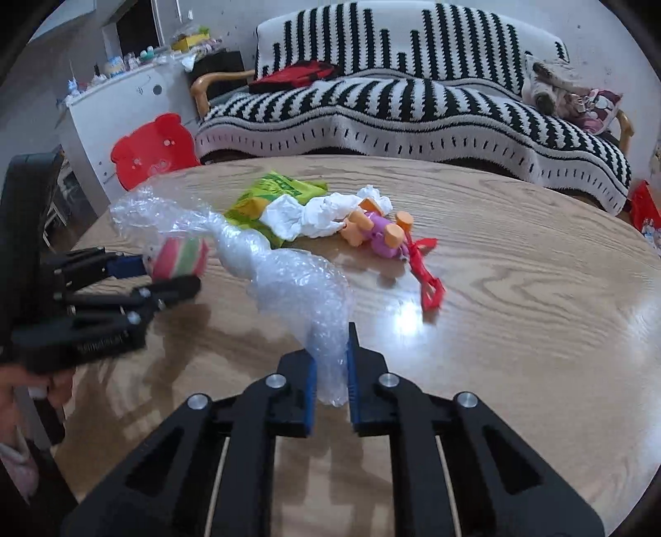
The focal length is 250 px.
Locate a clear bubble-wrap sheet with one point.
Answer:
(285, 281)

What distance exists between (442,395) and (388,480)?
6.0cm

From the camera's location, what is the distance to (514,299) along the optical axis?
16.2cm

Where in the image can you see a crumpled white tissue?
(322, 212)

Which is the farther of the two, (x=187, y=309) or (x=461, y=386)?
(x=187, y=309)

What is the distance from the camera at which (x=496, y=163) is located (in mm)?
552

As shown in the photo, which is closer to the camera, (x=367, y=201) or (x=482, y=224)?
(x=367, y=201)

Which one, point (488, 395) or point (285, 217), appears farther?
point (285, 217)

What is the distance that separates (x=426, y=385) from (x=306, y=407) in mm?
95

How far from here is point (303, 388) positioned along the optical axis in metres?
0.077

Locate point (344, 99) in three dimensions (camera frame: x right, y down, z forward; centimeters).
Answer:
(3.7, -49.5, 61.1)

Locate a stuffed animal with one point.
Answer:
[549,89]

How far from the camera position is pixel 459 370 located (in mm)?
137

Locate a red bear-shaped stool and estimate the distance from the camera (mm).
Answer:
[152,149], 716 mm

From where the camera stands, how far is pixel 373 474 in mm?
103

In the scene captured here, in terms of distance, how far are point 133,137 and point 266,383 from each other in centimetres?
106.8

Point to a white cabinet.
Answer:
[115,111]

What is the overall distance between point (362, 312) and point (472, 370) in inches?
3.42

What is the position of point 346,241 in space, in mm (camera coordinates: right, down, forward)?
(13, -26, 226)

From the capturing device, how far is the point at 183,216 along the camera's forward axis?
140mm

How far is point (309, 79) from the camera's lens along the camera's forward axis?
29.85 inches

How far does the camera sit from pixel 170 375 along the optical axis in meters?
0.155
